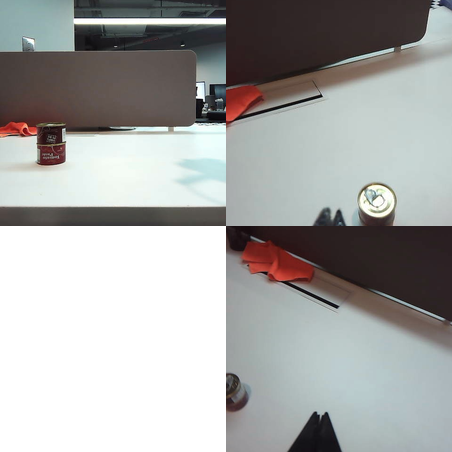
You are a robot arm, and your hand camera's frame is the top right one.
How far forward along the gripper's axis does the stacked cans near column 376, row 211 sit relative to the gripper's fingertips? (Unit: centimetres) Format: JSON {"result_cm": 17.1}
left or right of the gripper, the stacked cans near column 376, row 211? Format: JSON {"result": "right"}
